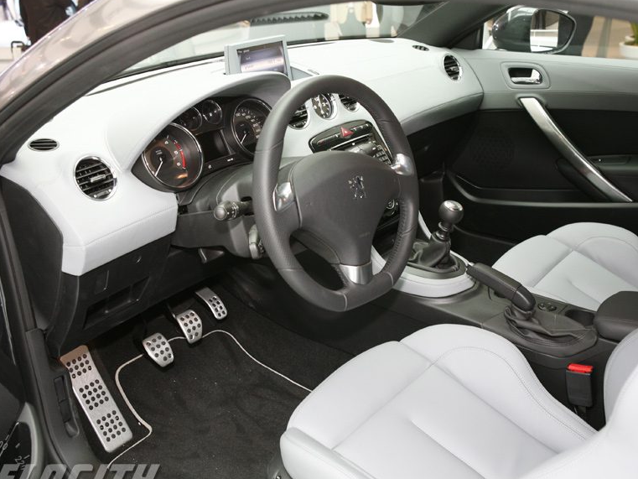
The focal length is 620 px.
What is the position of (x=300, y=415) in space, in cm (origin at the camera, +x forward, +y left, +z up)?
(127, 4, -36)

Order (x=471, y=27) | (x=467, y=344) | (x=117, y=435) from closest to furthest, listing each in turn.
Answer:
(x=467, y=344) → (x=117, y=435) → (x=471, y=27)

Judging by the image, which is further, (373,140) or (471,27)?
(471,27)

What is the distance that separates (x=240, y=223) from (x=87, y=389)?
87cm

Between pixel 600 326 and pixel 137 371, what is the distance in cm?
157

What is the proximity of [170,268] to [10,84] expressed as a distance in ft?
2.97

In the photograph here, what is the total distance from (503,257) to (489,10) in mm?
1188

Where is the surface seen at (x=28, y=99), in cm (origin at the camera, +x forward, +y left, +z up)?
(108, 49, 24)

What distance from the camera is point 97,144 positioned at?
157 cm

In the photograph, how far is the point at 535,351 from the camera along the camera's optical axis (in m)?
1.55

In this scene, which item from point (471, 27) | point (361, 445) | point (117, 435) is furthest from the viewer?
point (471, 27)

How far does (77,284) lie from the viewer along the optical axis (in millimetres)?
1558

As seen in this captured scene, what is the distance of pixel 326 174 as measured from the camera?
1.34 metres

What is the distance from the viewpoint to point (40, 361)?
1580mm

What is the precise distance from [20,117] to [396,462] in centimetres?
93

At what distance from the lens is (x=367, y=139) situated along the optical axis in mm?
2147

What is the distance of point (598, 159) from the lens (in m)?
2.56

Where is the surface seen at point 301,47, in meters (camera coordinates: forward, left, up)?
(2.62, 0.07, 0.80)

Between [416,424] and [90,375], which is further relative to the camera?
[90,375]

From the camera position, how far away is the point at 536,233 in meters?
2.72

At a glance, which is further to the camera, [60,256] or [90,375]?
[90,375]

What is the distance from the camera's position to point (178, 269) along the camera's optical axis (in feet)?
6.42

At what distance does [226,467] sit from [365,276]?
87 cm
